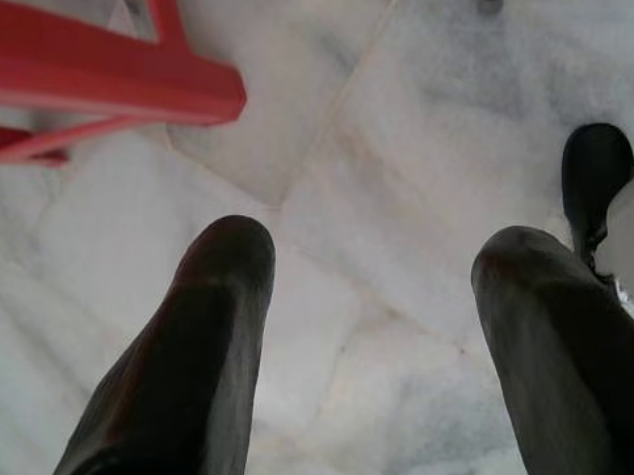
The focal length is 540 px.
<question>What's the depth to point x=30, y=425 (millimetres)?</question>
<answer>905 millimeters</answer>
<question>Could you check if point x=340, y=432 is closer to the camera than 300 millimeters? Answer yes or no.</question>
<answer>No</answer>
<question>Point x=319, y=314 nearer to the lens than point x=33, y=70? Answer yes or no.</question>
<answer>No</answer>
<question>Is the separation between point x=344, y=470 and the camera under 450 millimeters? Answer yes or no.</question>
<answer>No</answer>
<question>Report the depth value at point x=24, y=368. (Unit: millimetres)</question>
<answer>876 millimeters</answer>
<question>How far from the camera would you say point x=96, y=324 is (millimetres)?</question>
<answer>802 millimeters</answer>
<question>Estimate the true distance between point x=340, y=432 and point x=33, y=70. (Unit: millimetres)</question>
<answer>553 millimeters</answer>
